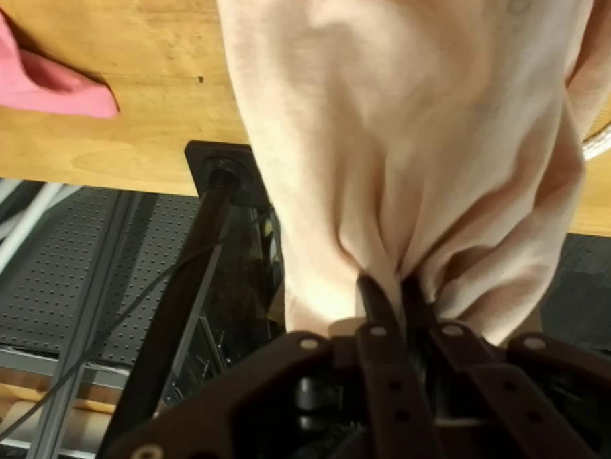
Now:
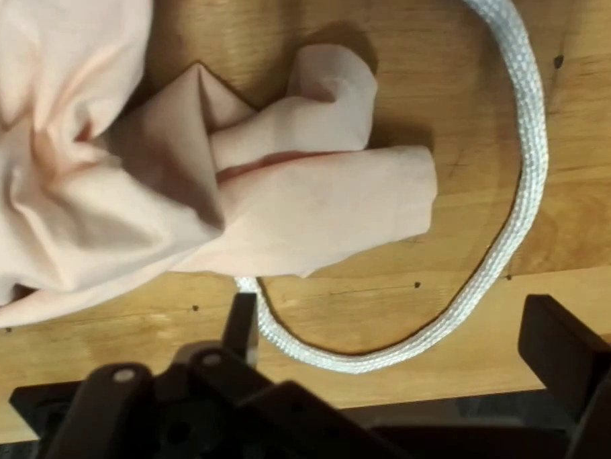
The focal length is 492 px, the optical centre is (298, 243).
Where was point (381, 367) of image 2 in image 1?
hidden
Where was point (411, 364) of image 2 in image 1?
hidden
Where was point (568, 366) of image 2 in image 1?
on the gripper
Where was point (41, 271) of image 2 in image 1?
out of view
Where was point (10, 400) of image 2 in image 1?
[183, 151]
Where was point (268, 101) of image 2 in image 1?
out of view
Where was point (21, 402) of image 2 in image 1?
[192, 155]
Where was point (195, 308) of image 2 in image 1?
hidden
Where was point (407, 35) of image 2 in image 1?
out of view
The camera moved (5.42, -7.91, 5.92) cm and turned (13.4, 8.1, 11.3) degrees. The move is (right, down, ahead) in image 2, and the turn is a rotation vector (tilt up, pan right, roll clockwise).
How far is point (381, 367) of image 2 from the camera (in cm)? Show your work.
Match in image 1: hidden, so can't triangulate
Estimated depth ≈ 41.4 cm
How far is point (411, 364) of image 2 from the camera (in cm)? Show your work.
Match in image 1: hidden, so can't triangulate
Estimated depth ≈ 41.2 cm
